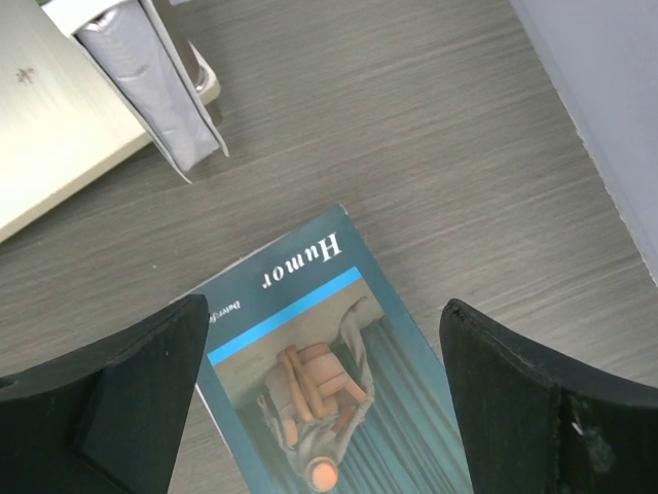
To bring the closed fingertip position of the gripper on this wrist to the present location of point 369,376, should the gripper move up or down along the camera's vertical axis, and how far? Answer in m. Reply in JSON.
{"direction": "down", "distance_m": 0.080}

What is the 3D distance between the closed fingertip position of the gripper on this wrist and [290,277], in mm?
220

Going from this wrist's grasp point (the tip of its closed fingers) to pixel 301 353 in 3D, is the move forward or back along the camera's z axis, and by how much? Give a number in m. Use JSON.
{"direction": "forward", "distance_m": 0.201}

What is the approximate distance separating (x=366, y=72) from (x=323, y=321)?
256 millimetres

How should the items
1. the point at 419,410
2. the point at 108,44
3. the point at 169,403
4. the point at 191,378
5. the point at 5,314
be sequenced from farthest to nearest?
the point at 5,314, the point at 419,410, the point at 108,44, the point at 191,378, the point at 169,403

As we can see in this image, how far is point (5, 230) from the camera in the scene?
0.349 meters

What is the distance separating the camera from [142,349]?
99 millimetres

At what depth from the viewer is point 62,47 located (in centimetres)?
38.2

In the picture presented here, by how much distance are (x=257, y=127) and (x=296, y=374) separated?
9.35 inches

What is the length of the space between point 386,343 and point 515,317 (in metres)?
0.128

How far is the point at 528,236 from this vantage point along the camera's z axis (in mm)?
408

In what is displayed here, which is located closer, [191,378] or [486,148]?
[191,378]

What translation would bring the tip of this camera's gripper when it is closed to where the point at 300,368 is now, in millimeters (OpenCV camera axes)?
(-19, 76, 198)

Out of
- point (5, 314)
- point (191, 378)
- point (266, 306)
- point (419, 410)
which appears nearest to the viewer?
point (191, 378)

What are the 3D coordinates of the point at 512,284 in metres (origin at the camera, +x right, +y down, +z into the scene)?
(0.165, 0.034, 0.397)

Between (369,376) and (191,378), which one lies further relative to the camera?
(369,376)

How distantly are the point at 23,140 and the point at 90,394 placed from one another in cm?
37.1

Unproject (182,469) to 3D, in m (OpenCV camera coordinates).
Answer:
(-0.121, 0.185, 0.364)

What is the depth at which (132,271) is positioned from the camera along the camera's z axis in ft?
1.323

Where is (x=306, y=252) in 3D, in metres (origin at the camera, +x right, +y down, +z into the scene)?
(-0.018, 0.005, 0.370)

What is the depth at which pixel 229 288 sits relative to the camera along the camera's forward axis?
368 mm

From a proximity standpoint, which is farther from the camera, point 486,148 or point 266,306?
point 486,148

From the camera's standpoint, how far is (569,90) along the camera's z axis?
1.437ft

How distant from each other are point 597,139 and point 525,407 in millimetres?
427

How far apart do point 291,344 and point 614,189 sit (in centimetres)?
33.3

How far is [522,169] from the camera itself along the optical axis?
42.3 cm

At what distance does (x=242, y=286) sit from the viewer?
368 millimetres
